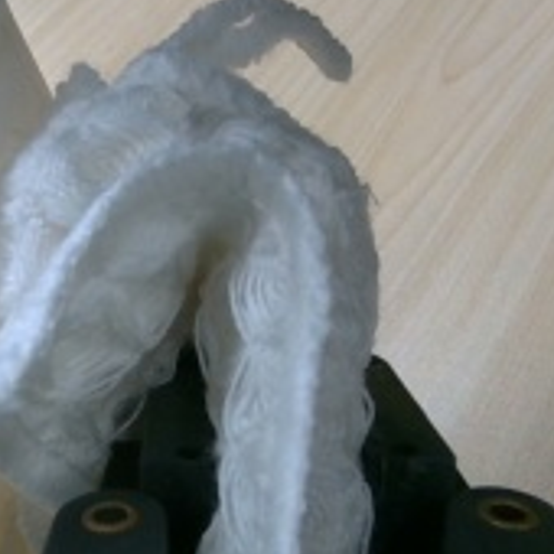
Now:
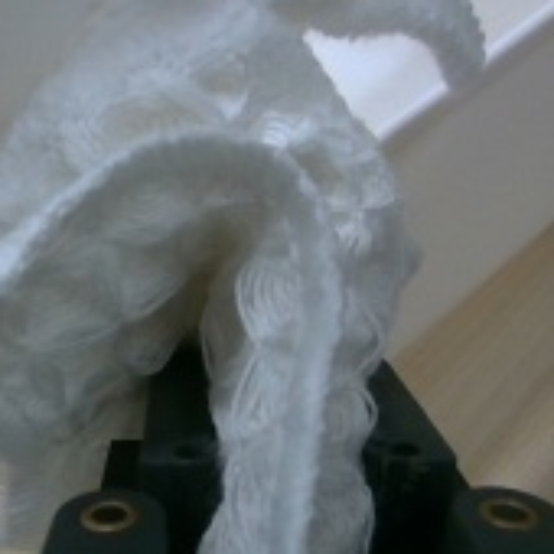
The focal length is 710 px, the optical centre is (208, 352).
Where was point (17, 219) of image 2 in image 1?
moved
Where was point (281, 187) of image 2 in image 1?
moved
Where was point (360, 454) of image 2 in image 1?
on the gripper
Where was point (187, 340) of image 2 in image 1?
moved
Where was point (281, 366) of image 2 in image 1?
moved
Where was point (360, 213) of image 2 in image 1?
moved
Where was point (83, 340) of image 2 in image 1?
moved
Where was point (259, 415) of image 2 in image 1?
moved
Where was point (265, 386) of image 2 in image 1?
moved
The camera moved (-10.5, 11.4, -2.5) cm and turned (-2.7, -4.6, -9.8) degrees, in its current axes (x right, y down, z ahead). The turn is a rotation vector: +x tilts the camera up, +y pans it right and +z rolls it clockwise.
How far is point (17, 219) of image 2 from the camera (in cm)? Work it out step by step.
In image 1: it moved, so can't triangulate
Estimated depth ~ 8.8 cm
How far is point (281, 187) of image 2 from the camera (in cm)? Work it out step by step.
In image 1: it moved, so can't triangulate
Estimated depth ~ 7.7 cm
